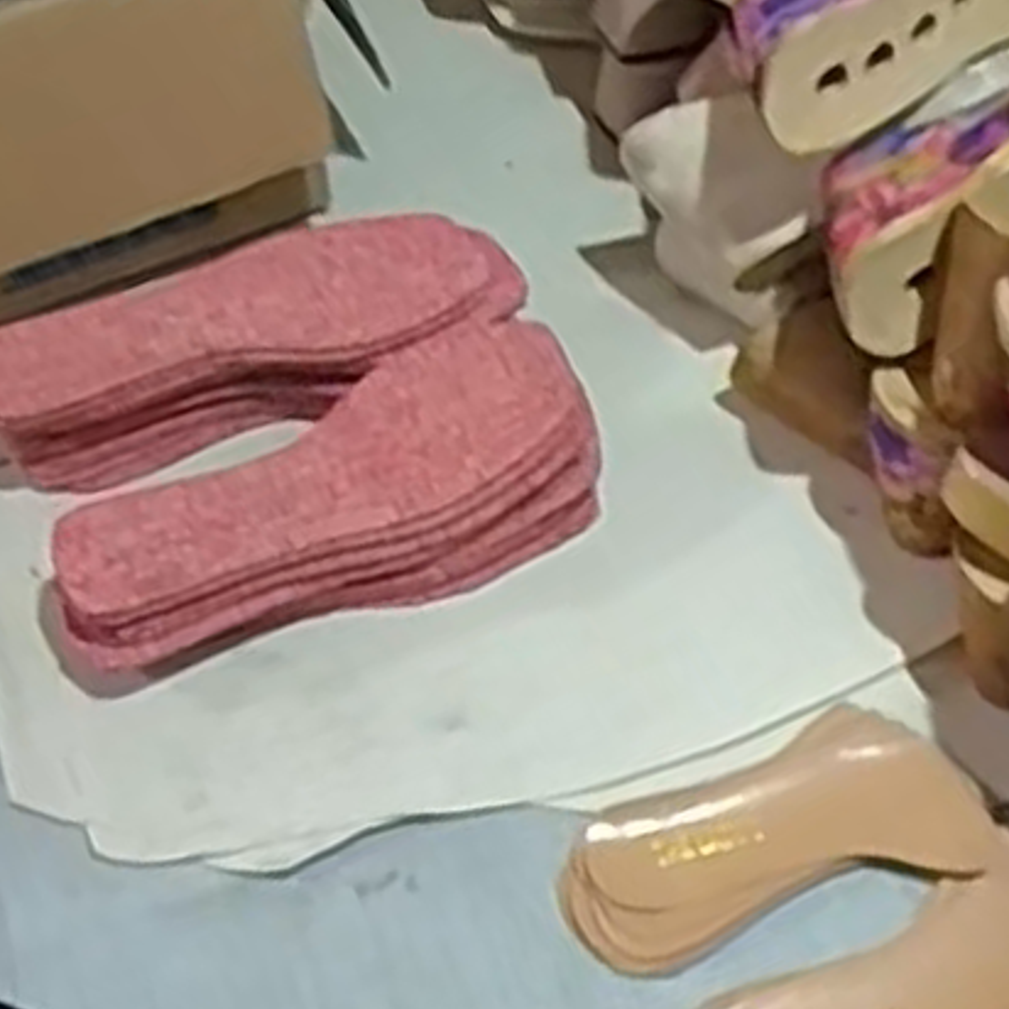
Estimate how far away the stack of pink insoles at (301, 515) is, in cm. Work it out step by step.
Edge pixels: (67, 648), (589, 399)
True size ≈ 26.0 cm
Size in pixels = √((589 - 67)² + (648 - 399)²) = 578 px
Focal length ≈ 1650 px
Distance from the camera = focal length × true size / size in pixels = 1650 × 26.0 / 578 = 74.2 cm
